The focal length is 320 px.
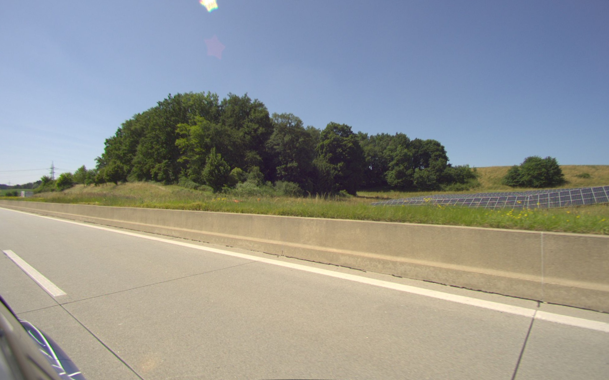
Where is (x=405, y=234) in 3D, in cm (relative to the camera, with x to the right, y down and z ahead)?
(189, 80, 568)

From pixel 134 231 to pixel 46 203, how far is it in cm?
1825

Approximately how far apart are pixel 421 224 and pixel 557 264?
1.86 meters

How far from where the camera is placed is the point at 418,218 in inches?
229

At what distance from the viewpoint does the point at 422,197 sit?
7248 millimetres

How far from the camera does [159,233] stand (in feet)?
38.4

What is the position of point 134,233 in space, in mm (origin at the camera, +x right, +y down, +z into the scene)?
(-6207, 1643, 11870)

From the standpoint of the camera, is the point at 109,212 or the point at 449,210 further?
the point at 109,212

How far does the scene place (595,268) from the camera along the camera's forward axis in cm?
399

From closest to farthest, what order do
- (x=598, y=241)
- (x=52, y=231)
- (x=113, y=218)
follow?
(x=598, y=241) < (x=52, y=231) < (x=113, y=218)

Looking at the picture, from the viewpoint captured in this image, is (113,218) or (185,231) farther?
(113,218)

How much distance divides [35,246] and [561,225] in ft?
40.9

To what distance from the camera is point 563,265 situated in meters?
4.23

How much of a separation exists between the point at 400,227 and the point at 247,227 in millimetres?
4275

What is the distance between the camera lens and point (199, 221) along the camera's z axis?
10.0 m

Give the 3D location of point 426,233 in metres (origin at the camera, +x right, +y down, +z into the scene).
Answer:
(2.15, 0.75, 5.39)

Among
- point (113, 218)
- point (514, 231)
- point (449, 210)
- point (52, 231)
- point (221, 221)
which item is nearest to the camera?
point (514, 231)

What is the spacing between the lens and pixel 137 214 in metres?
13.3

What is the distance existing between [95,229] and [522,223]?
14975mm

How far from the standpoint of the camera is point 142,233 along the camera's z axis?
1214 cm

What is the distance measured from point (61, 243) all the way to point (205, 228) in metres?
4.40

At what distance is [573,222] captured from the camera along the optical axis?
461cm
